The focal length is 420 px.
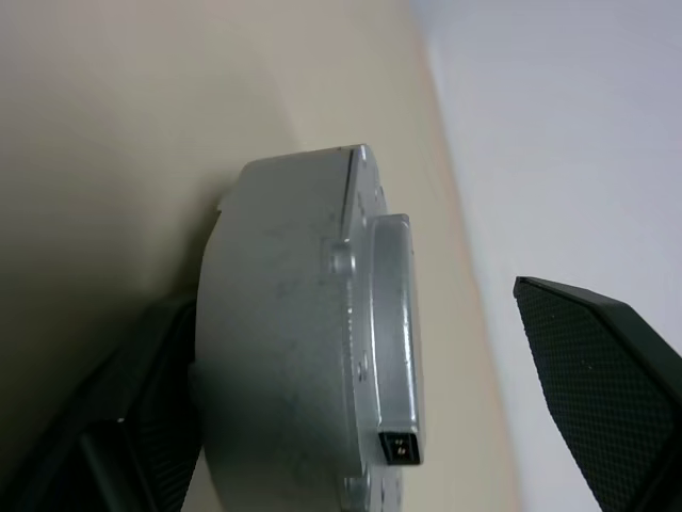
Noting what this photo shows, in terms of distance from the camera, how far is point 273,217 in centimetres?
7.8

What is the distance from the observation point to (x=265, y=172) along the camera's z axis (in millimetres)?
89

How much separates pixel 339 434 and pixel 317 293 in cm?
2.2

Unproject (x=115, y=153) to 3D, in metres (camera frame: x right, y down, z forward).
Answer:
(-0.047, -0.021, 0.084)

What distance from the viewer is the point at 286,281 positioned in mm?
69

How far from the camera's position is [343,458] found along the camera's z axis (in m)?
0.066

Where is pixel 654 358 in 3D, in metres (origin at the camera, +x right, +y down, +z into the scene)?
(0.046, 0.015, 0.063)

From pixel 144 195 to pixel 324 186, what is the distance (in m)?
0.039

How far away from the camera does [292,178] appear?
86 mm

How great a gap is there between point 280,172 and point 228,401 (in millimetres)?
46

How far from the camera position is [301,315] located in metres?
0.067

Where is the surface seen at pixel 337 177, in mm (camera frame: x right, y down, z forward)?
(-2, -16, 84)

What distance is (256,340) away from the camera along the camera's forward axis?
6.7 cm

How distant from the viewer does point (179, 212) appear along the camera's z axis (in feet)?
0.315

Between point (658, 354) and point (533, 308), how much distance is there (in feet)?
0.103

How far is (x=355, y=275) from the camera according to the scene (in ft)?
0.230

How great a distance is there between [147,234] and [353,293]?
1.89 inches
